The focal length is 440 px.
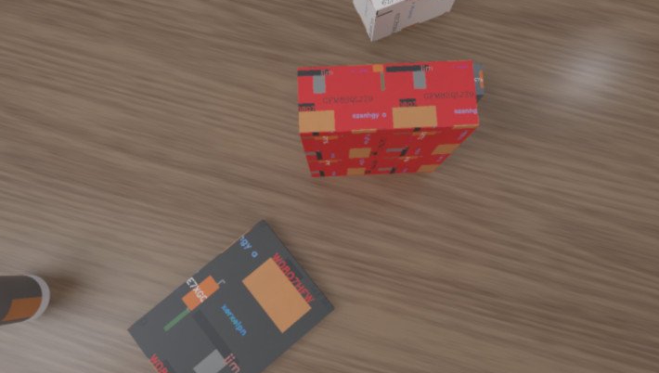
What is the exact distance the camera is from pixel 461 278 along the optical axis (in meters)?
0.57

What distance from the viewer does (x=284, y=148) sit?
1.986ft

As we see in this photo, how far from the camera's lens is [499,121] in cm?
60.7

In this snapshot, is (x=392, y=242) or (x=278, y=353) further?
(x=392, y=242)

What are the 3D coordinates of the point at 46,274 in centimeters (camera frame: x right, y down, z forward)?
(-37.2, 11.5, 58.0)

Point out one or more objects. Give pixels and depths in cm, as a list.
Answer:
- book (230, 320): 55.2 cm

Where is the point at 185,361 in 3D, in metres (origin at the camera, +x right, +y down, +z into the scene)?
(-0.179, 0.217, 0.544)

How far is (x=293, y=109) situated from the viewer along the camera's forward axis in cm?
61.6

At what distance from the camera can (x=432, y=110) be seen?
1.321 feet

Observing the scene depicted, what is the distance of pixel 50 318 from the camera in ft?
1.87

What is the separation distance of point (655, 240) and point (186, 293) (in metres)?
0.62

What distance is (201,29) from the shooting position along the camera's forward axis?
641mm

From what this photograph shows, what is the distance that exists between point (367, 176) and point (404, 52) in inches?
7.53

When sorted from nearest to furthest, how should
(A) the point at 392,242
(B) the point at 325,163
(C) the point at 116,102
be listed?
(B) the point at 325,163
(A) the point at 392,242
(C) the point at 116,102

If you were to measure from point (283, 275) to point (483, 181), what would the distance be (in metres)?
0.30

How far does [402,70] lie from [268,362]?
381mm

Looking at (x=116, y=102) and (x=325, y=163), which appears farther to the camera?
(x=116, y=102)

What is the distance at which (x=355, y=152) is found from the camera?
47.7 centimetres
